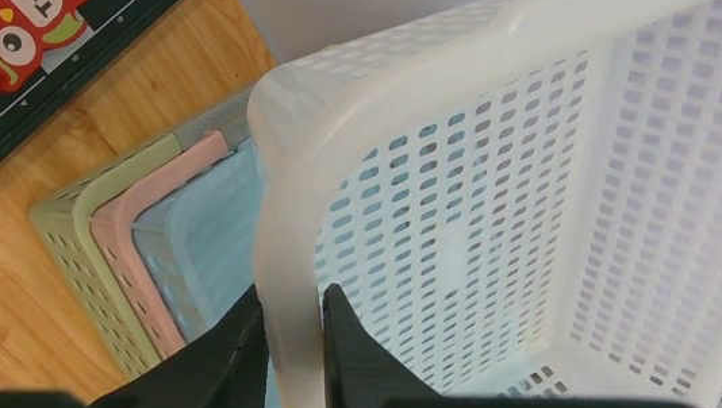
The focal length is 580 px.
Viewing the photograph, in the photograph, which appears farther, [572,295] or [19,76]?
[572,295]

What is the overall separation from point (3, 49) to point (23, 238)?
10.2cm

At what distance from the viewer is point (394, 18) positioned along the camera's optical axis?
0.365 meters

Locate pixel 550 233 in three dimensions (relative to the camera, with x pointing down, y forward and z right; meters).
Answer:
(0.018, 0.361, 0.114)

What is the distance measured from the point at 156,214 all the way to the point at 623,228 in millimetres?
267

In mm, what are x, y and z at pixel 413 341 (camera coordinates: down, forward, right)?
(80, 340, 30)

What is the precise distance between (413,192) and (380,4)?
14.6cm

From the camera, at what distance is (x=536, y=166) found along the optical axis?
318 mm

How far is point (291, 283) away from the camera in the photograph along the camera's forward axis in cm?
12.3

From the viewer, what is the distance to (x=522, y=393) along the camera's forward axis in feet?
1.395

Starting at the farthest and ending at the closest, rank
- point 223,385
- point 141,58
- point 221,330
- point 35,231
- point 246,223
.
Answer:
point 141,58 → point 35,231 → point 246,223 → point 221,330 → point 223,385

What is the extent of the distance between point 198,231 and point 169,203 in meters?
0.015

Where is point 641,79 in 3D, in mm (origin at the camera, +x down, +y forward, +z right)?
(-62, 299, 138)

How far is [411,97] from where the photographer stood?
0.122 metres

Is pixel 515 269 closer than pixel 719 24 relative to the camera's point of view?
No

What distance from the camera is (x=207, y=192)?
208 mm

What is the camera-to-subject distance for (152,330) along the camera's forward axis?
0.249 meters

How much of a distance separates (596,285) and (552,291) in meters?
0.029

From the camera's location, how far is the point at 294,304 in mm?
125

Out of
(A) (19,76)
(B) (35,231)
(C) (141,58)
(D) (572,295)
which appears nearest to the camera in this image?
(A) (19,76)

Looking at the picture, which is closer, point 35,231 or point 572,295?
point 35,231

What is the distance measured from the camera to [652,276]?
1.151 feet

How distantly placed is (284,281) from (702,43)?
0.244 metres
